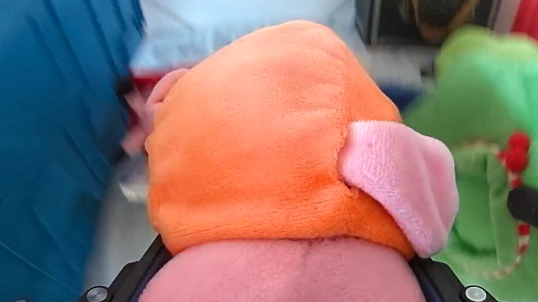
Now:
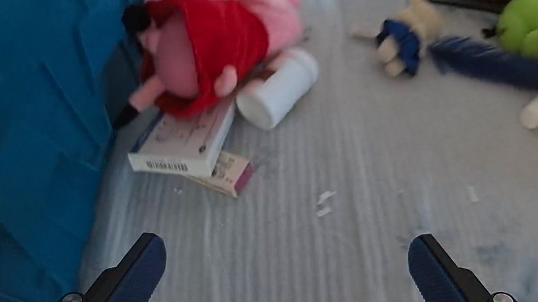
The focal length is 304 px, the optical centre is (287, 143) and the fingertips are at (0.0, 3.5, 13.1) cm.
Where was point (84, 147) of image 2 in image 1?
[92, 182]
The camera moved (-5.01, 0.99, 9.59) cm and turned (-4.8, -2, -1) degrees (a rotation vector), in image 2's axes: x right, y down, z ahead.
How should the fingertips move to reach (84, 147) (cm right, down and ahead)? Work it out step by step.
Match in image 1: (92, 182)
Lens distortion: too large to triangulate
Depth by eye: about 18.8 cm
Right of the camera: about -14.9 cm
Down from the camera: about 0.3 cm
From the fingertips = (right, down, depth) - fingertips = (-14.9, 0.3, 18.8) - (0.0, 3.5, 13.1) = (-14.9, -3.2, 5.7) cm
Between the fingers? no
